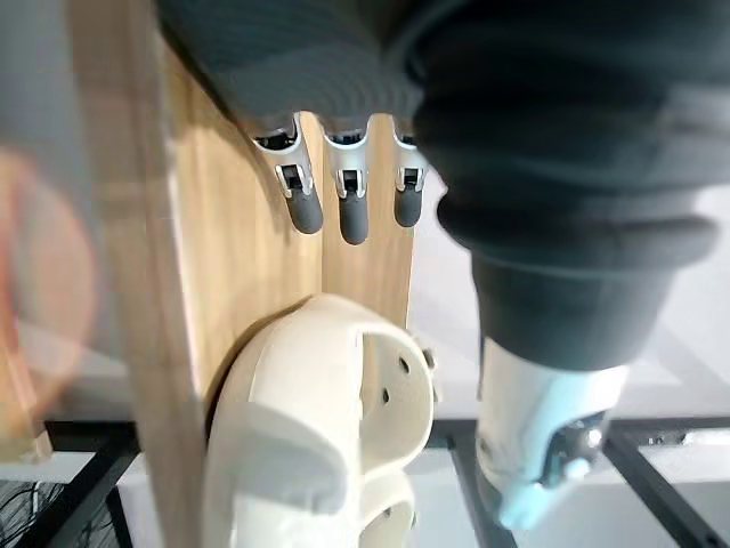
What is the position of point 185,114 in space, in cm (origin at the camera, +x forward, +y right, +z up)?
(5.2, -2.9, 2.6)

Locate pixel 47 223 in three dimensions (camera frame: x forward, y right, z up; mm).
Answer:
(228, -220, 39)

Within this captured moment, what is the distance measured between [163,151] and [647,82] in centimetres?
6.2

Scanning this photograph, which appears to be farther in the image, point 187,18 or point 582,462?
point 582,462

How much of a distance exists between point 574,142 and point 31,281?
1.095 feet

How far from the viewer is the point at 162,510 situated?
0.264 feet

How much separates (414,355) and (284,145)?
0.129 meters

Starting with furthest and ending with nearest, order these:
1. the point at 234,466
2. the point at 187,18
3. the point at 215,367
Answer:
the point at 215,367
the point at 234,466
the point at 187,18

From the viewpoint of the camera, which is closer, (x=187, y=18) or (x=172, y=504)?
(x=187, y=18)

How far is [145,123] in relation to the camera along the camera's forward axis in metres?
0.049

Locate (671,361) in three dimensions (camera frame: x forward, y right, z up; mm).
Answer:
(521, 452, -121)

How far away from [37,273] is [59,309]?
3.0 cm

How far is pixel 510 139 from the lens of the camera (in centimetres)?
4.3

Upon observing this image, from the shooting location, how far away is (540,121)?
1.61 inches

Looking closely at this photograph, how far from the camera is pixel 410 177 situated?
5.76 inches

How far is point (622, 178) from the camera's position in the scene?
41 mm

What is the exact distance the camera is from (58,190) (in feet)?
0.729

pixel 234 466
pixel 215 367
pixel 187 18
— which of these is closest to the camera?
pixel 187 18

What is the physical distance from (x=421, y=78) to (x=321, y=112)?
2.4 cm

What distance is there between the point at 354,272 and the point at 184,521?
7.39 inches

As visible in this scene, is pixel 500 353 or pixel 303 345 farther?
pixel 303 345

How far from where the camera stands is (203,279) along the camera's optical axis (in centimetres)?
6.9

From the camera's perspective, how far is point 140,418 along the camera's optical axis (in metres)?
0.085
